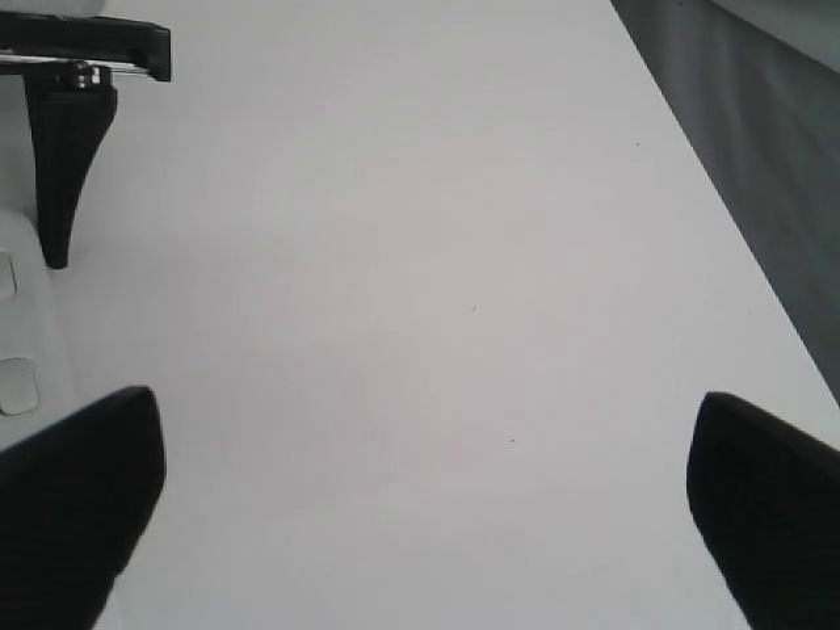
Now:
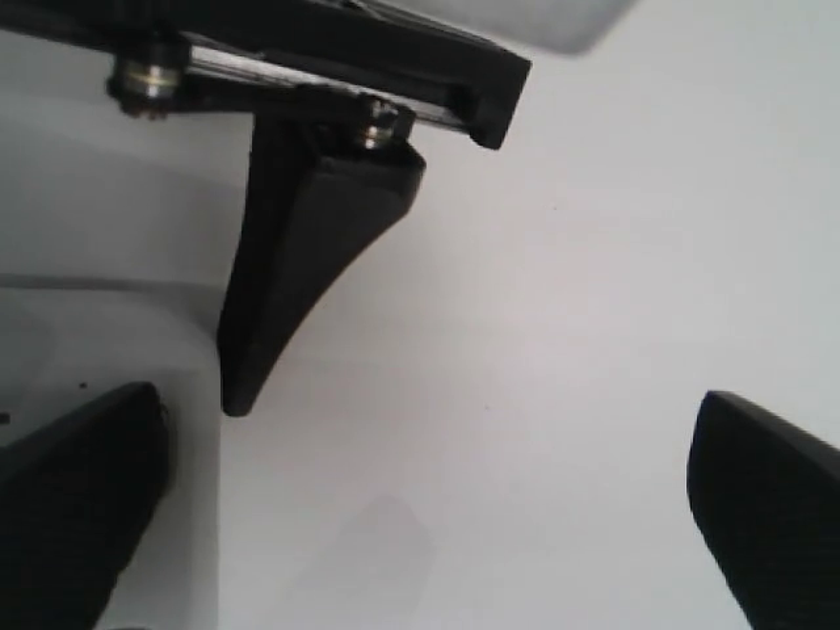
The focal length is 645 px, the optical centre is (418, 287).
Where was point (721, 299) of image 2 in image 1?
[359, 184]
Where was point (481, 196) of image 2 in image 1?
[185, 151]
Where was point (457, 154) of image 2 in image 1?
[164, 130]
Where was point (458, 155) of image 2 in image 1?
[165, 130]
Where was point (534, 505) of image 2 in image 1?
[249, 311]
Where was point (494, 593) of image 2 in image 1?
[230, 357]
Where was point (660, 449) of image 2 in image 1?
[328, 270]
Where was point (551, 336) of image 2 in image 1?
[247, 222]
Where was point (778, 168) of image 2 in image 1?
[392, 102]
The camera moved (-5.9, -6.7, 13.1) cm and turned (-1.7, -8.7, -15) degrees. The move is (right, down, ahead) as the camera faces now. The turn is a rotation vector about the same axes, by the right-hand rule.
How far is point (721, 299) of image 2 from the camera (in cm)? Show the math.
Same point in image 1: (359, 184)
Lens distortion: small
Corrected for the turn = (359, 184) rotated by (1.7, 8.7, 15) degrees = (487, 165)
Parallax in x = 487 - 721 = -234 px
Pixels from centre = 487 - 418 = 69 px
Depth = (focal length * move right - pixels from centre * move ahead) / parallax = (645 * (-5.9) - 69 * 13.1) / (-234) = (-3805.5 - 903.9) / (-234) = -4709.4 / (-234) = 20.1 cm
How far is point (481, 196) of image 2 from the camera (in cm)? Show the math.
Same point in image 1: (185, 151)
Lens distortion: small
Corrected for the turn = (185, 151) rotated by (1.7, 8.7, 15) degrees = (332, 95)
Parallax in x = 332 - 481 = -149 px
Pixels from centre = 332 - 418 = -86 px
Depth = (focal length * move right - pixels from centre * move ahead) / parallax = (645 * (-5.9) - (-86) * 13.1) / (-149) = (-3805.5 - (-1126.6)) / (-149) = -2678.9 / (-149) = 18.0 cm
